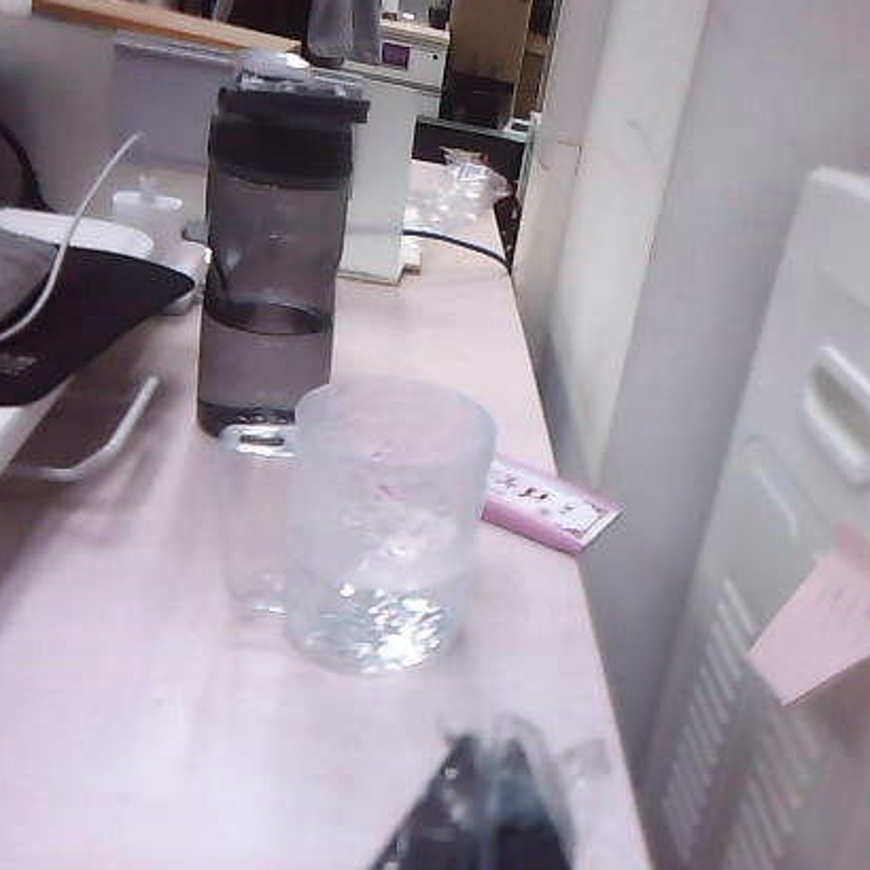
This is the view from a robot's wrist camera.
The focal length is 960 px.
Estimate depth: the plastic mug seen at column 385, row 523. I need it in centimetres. About 37.0 cm.
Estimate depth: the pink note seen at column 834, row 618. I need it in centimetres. About 40.6 cm.
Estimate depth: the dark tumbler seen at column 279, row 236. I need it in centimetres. About 51.1 cm.
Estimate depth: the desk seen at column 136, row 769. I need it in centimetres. About 32.7 cm.
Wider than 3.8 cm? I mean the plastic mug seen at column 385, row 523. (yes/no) Yes
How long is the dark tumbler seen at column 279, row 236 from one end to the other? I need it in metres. Probably 0.200 m.
